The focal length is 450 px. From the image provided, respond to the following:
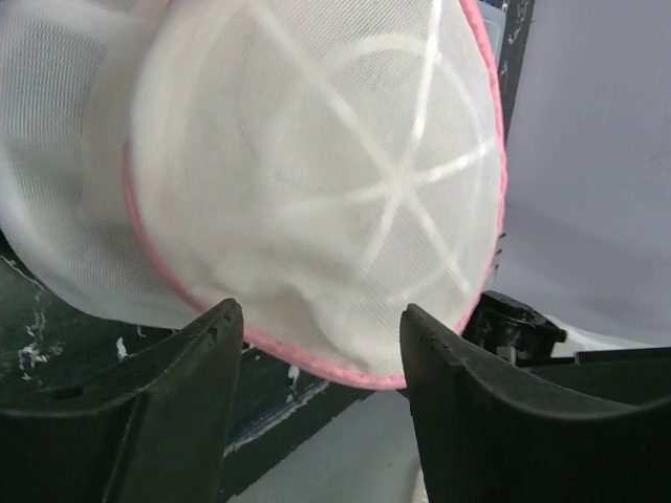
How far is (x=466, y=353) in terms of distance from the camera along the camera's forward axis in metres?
0.10

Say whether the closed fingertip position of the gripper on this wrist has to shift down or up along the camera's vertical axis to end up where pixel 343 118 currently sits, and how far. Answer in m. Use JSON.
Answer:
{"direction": "up", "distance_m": 0.060}

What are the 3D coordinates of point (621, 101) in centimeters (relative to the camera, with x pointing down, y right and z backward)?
(-20.1, 38.2, -60.9)

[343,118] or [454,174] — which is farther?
[454,174]

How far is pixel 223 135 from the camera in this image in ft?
0.45

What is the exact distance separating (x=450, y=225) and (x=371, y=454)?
46.9 cm

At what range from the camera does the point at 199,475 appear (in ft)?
0.33

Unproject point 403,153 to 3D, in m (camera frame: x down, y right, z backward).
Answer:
(-0.033, 0.022, -0.152)

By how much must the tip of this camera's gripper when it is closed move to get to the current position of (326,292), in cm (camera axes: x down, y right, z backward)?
(-0.5, 0.2, -0.8)

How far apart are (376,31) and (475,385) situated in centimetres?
10.9

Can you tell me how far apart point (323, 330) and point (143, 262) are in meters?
0.07

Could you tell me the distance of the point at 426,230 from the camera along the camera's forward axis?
165mm

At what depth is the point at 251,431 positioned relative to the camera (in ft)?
1.13

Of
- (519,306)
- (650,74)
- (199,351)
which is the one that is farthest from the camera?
(650,74)

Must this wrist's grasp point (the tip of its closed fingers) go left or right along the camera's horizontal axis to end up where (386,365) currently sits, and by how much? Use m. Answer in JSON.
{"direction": "right", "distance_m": 0.025}

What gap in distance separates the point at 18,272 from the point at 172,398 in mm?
146

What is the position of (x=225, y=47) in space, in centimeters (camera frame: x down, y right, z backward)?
(-5.9, -3.2, -13.0)

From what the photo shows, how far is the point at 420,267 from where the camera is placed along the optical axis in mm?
170

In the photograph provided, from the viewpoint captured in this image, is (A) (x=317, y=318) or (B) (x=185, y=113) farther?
(A) (x=317, y=318)

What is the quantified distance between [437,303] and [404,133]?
6.9 centimetres

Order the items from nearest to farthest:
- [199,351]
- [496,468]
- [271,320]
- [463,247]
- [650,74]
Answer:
[496,468], [199,351], [271,320], [463,247], [650,74]

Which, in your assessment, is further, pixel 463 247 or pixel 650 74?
pixel 650 74

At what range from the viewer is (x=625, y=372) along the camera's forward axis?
199 millimetres

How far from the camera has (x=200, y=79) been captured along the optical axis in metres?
0.13

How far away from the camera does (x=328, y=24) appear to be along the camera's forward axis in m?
0.13

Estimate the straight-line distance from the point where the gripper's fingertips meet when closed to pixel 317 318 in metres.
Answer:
0.009

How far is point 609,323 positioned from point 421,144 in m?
0.67
